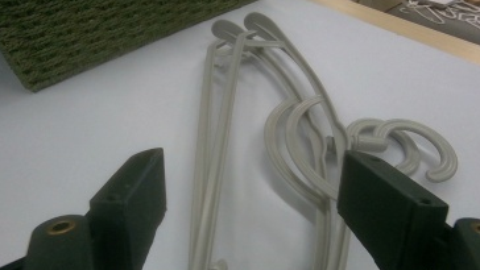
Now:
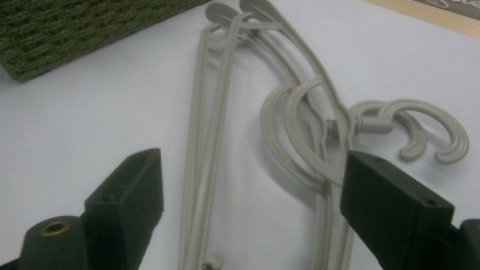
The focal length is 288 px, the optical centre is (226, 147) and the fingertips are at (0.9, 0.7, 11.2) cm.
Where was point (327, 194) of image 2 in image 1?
[326, 210]
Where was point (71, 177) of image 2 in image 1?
[82, 183]
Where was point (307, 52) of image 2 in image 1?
[308, 70]
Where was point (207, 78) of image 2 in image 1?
[213, 93]
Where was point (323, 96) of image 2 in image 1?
[322, 114]
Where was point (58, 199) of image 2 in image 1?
[69, 204]
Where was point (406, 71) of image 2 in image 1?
[402, 92]
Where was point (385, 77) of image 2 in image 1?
[382, 96]
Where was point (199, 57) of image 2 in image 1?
[206, 72]
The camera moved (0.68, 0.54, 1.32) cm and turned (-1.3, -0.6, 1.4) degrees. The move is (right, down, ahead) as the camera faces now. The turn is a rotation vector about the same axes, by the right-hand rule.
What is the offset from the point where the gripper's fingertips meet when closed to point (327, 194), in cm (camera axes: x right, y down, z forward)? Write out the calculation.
Match in image 1: (326, 210)
Lens distortion: small
With the camera's turn undone = (326, 210) rotated by (1.3, 0.6, -1.4) degrees = (330, 201)
Parallax in y = 201 - 194 = 7 px, too small to triangulate
Depth by eye ≈ 19.7 cm
Right of the camera = (x - centre x) * depth / focal length = (327 - 226) * 19.7 / 288 = 6.9 cm
Down from the camera = (y - centre y) * depth / focal length = (194 - 147) * 19.7 / 288 = 3.2 cm
From the fingertips = (right, down, depth) - fingertips = (6.9, 3.2, 19.7) - (0.9, 0.7, 11.2) = (6.0, 2.5, 8.5) cm
Would closing now pinch that exact spot? no
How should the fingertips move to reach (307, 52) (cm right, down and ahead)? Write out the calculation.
Match in image 1: (308, 70)
Lens distortion: small
With the camera's turn undone = (308, 70) rotated by (1.3, 0.6, -1.4) degrees = (310, 61)
Parallax in y = 61 - 52 = 9 px, too small to triangulate
Depth by eye ≈ 29.7 cm
Right of the camera ≈ 8.5 cm
Down from the camera ≈ -9.9 cm
From the fingertips = (right, down, depth) - fingertips = (8.5, -9.9, 29.7) - (0.9, 0.7, 11.2) = (7.6, -10.6, 18.5) cm
Would closing now pinch that exact spot? no
